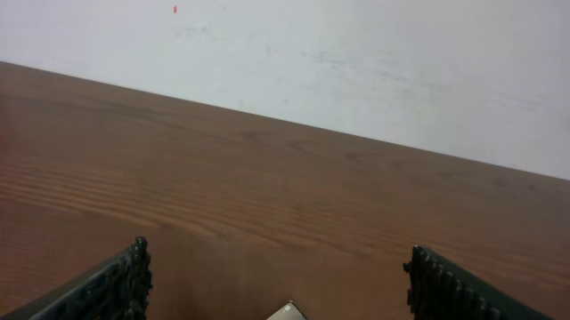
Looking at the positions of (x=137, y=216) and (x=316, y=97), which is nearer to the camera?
(x=137, y=216)

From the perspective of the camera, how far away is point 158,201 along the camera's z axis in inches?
13.35

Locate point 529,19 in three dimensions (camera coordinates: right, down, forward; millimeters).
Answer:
(456, -266, 539)

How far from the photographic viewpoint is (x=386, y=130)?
0.65 m

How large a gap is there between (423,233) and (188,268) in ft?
1.02

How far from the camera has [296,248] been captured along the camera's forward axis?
32.7 centimetres

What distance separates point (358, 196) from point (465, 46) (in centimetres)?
38.7

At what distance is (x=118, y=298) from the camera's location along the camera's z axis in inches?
3.00

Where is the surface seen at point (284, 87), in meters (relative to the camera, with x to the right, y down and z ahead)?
(-0.005, -0.150, 0.595)

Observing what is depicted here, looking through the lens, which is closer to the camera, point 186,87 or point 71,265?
point 71,265

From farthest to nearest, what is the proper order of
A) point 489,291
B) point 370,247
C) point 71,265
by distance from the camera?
point 370,247, point 71,265, point 489,291

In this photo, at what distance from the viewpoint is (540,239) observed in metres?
0.46

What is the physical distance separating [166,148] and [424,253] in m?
0.41

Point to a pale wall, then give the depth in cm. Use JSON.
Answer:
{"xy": [357, 61], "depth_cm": 57.3}

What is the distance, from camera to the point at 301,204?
0.39m

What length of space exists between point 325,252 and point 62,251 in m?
0.26

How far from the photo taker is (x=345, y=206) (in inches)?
16.35

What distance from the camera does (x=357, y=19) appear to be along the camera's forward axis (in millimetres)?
533
